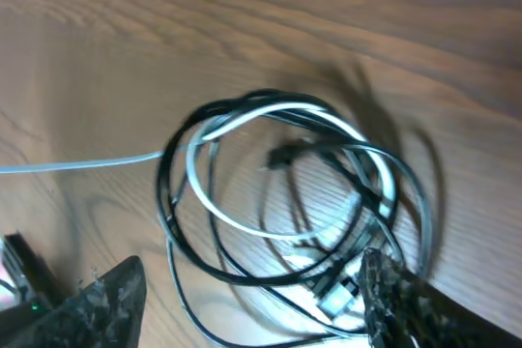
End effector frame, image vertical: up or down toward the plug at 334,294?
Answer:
down
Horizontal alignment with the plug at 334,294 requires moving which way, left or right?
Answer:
right
